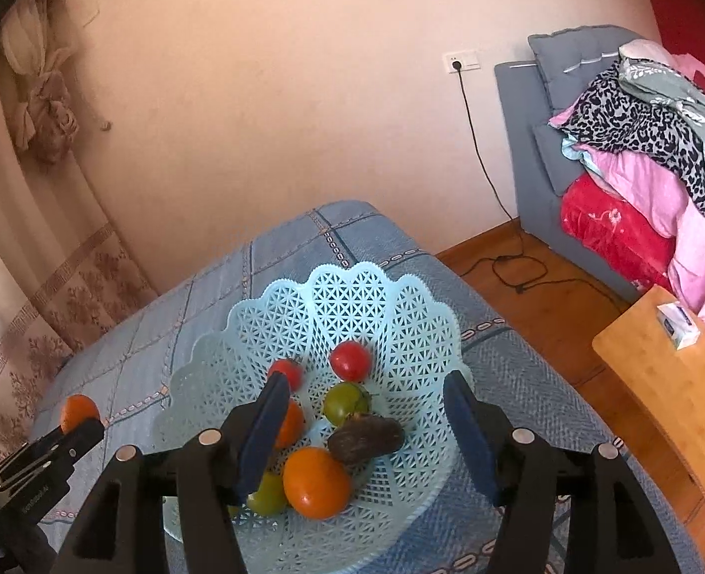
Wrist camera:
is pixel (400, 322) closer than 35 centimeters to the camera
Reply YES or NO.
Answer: YES
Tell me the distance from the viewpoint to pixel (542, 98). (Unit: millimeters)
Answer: Estimated at 966 millimeters.
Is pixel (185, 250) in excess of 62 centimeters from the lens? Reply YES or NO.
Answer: YES
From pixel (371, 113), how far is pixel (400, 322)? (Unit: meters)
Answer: Looks like 1.07 meters.
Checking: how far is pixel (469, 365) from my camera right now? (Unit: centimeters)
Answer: Somewhere near 19 centimeters.
